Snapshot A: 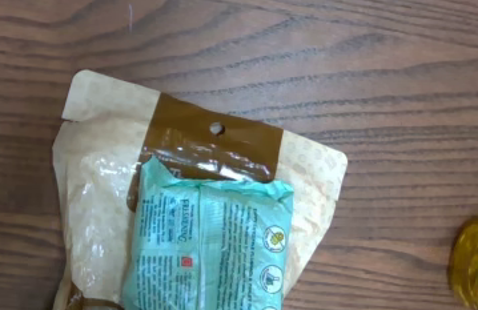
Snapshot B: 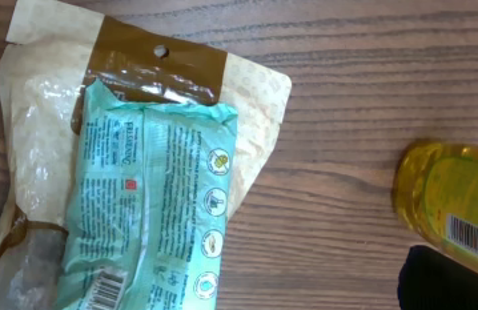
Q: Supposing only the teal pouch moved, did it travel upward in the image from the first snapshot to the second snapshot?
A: yes
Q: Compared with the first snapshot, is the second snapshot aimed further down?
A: yes
